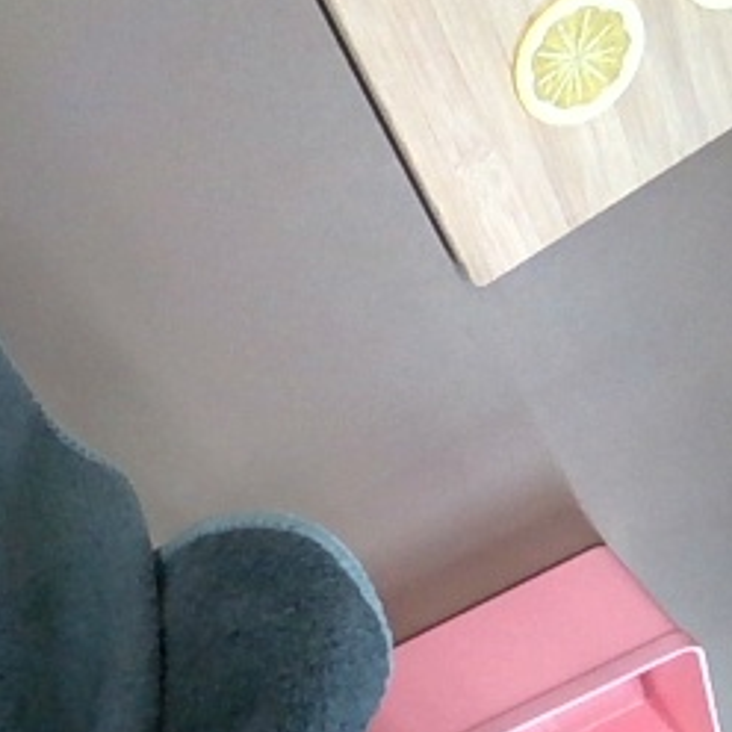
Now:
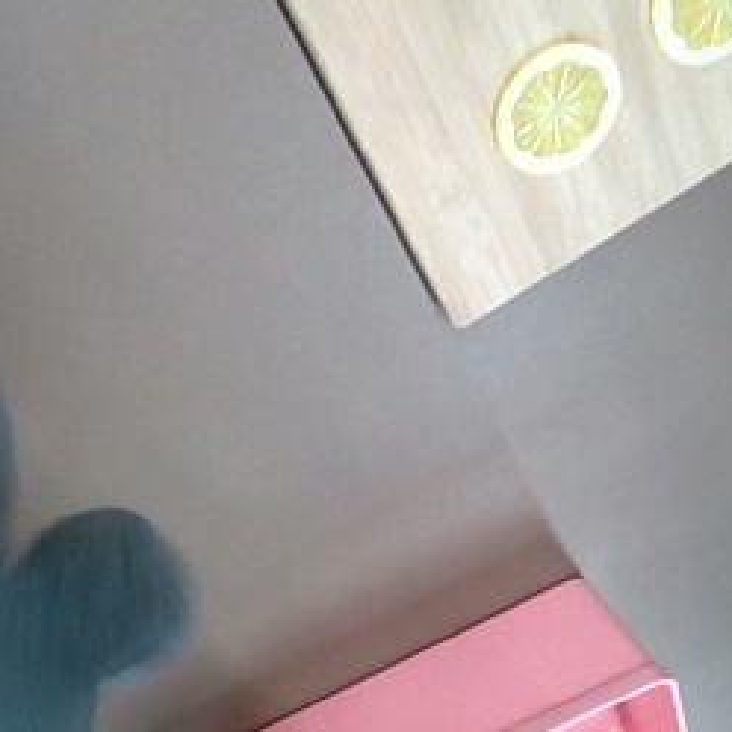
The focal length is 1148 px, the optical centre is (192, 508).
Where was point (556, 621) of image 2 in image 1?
[579, 589]
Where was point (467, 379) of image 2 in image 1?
[487, 340]
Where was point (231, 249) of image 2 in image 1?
[246, 207]
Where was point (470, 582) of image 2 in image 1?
[492, 551]
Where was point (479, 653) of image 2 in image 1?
[501, 624]
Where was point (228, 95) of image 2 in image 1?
[241, 47]
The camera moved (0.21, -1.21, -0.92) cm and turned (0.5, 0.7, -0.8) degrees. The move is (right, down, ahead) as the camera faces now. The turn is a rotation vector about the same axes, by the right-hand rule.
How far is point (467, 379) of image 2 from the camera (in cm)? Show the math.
Same point in image 1: (487, 340)
Lens distortion: small
Corrected for the turn = (487, 340) rotated by (-0.5, -0.7, 0.8) degrees = (474, 355)
Disparity in y = 355 - 379 = -24 px
Pixels from centre = 355 - 508 = -153 px
Depth = (focal length * move down - pixels from centre * move ahead) / disparity = (1148 * (-1.21) - (-153) * (-0.92)) / (-24) = (-1389.08 - 140.76) / (-24) = -1529.84 / (-24) = 63.7 cm
